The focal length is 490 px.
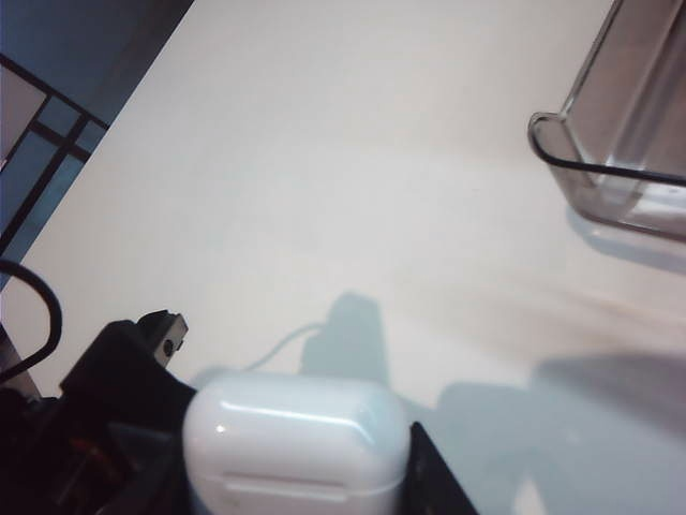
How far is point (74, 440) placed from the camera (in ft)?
0.42

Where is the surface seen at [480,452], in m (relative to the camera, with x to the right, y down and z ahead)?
(0.057, 0.085, 0.212)

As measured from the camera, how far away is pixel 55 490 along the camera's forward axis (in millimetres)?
126

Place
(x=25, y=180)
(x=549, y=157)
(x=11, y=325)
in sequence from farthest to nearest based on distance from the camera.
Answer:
(x=25, y=180) → (x=11, y=325) → (x=549, y=157)

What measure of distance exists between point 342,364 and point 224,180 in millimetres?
230

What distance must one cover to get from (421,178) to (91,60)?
2762mm

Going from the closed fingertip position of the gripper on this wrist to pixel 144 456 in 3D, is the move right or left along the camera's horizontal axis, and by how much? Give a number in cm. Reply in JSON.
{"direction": "left", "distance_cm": 4.5}

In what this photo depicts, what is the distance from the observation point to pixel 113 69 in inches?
101.87

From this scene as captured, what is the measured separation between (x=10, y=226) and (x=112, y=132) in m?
2.11

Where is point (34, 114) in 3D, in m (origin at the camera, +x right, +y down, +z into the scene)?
(-1.427, -0.643, 2.219)

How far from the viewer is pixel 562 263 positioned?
22.9cm

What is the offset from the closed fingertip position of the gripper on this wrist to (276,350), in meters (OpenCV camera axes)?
(-0.037, 0.022, 0.211)

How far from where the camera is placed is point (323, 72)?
0.42 m

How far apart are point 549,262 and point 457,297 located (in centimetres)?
4.8

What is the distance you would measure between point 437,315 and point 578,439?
0.279 feet

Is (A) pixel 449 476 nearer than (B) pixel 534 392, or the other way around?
(A) pixel 449 476

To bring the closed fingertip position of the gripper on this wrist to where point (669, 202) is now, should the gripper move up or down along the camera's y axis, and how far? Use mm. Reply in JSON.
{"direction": "up", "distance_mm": 52}

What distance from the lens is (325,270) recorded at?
0.31m

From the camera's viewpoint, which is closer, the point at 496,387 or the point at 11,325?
the point at 496,387

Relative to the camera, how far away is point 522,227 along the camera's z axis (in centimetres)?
24.8

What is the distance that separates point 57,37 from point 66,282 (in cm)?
242.6

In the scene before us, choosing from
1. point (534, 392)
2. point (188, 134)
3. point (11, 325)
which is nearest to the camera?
point (534, 392)

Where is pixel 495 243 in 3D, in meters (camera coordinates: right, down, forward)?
(0.076, -0.007, 0.253)

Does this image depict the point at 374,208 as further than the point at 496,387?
Yes

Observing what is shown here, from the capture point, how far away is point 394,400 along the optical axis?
9.6 cm

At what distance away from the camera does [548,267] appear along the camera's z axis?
9.12 inches

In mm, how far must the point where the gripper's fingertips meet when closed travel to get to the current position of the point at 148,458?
59
